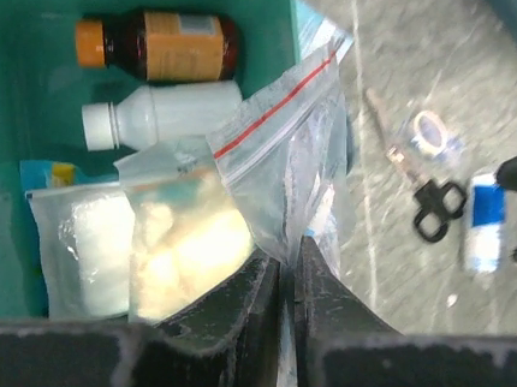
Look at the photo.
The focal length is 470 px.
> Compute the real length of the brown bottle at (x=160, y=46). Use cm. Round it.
10 centimetres
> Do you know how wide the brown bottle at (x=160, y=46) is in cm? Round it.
4 centimetres
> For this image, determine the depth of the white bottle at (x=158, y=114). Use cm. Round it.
29 centimetres
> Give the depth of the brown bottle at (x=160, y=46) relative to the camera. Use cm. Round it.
29 centimetres
